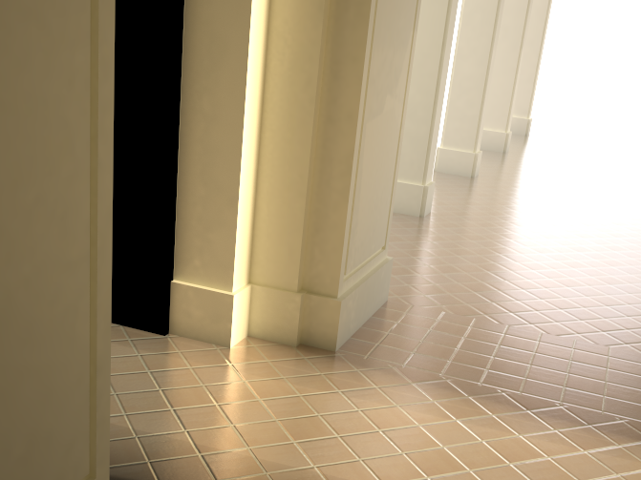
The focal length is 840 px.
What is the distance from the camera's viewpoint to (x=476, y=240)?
1053 centimetres

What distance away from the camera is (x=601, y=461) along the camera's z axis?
5.17 metres

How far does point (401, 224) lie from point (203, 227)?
5023 mm

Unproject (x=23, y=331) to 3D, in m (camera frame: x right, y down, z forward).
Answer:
(-1.03, 0.32, 2.89)

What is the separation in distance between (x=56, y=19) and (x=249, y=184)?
3.48 meters

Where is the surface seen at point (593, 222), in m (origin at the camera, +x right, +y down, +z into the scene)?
(4.01, -0.24, 12.30)

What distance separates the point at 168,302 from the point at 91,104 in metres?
3.47

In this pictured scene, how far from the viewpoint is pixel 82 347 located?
10.7 ft

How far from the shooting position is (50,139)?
2.88 m

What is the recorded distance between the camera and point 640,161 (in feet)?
63.9

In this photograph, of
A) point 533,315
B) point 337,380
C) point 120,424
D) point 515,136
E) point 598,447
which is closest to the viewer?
point 120,424

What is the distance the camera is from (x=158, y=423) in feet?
16.7

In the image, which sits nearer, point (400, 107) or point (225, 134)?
point (225, 134)

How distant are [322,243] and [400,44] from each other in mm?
1739

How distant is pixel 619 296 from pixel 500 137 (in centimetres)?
1009

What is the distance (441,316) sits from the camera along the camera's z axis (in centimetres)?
758

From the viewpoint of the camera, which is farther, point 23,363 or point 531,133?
point 531,133

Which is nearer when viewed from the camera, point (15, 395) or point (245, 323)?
point (15, 395)

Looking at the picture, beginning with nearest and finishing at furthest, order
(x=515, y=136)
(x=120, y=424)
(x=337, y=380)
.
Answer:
1. (x=120, y=424)
2. (x=337, y=380)
3. (x=515, y=136)

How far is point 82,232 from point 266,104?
129 inches

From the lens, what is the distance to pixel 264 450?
489 centimetres

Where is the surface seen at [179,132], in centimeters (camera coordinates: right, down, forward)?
(-102, -77, 616)

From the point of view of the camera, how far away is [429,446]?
5.15m
